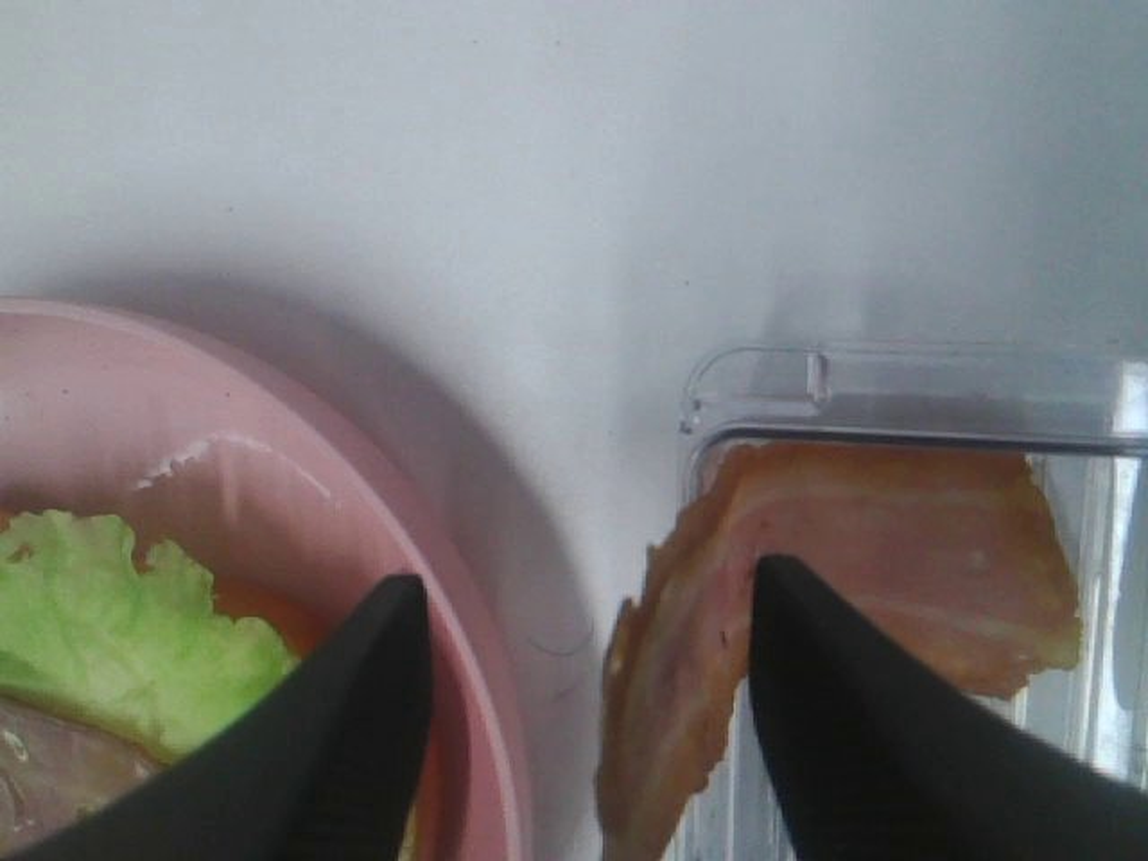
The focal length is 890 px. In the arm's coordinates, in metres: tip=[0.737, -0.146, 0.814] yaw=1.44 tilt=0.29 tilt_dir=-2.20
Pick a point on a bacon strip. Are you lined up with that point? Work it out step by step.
Bacon strip: at (935, 539)
Where the gripper would land: (655, 472)
Gap right in the image ≈ 0.054 m
Gap up in the image ≈ -0.005 m
Image right, in the arm's axes = (cos(yaw), sin(yaw)) = (cos(1.44), sin(1.44)) = (0.130, 0.991)
Image up, in the arm's axes = (-sin(yaw), cos(yaw)) = (-0.991, 0.130)
Move = gap right · image right + gap up · image up = 0.054 · (0.130, 0.991) + (-0.005) · (-0.991, 0.130) = (0.012, 0.053) m
Goal = tip + move = (0.737, -0.146) + (0.012, 0.053) = (0.749, -0.093) m
Length of the move = √(0.012² + 0.053²) = 0.054 m
Lined up (within 0.02 m)? 0.054 ≥ 0.02, so no
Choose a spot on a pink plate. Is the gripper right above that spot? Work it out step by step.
Pink plate: at (140, 420)
Where the gripper would land: (655, 472)
Gap right in the image ≈ -0.118 m
Gap up in the image ≈ 0.005 m
Image right, in the arm's axes = (cos(yaw), sin(yaw)) = (cos(1.44), sin(1.44)) = (0.130, 0.991)
Image up, in the arm's axes = (-sin(yaw), cos(yaw)) = (-0.991, 0.130)
Move = gap right · image right + gap up · image up = -0.118 · (0.130, 0.991) + 0.005 · (-0.991, 0.130) = (-0.020, -0.116) m
Goal = tip + move = (0.737, -0.146) + (-0.020, -0.116) = (0.717, -0.262) m
Length of the move = √((-0.020)² + (-0.116)²) = 0.118 m
Lined up (within 0.02 m)? 0.118 ≥ 0.02, so no
